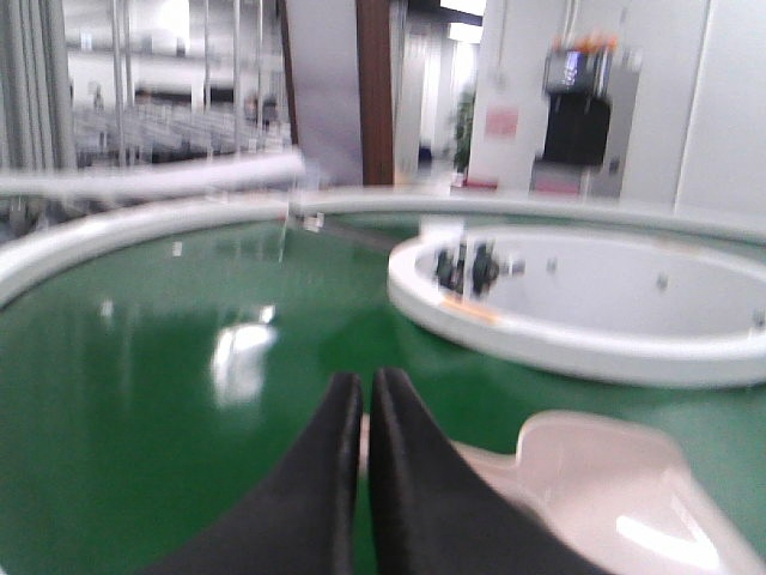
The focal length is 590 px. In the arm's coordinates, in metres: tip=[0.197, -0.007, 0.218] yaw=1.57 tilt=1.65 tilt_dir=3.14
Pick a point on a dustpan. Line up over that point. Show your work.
Dustpan: pixel (611, 491)
Spot straight below the gripper: below the picture
Error right in the picture ≈ 0.188 m
Error up in the picture ≈ 0.251 m
Picture right, in the arm's axes = (cos(yaw), sin(yaw)) = (cos(1.57), sin(1.57)) = (0.001, 1.000)
Picture up, in the arm's axes = (-sin(yaw), cos(yaw)) = (-1.000, 0.001)
Move = error right * picture right + error up * picture up = 0.188 * (0.001, 1.000) + 0.251 * (-1.000, 0.001) = (-0.251, 0.188) m
Goal = tip + move = (0.197, -0.007) + (-0.251, 0.188) = (-0.054, 0.181) m
Distance to move = sqrt((-0.251)^2 + 0.188^2) = 0.314 m
Already lined up (within 0.02 m)? 0.314 >= 0.02, so no
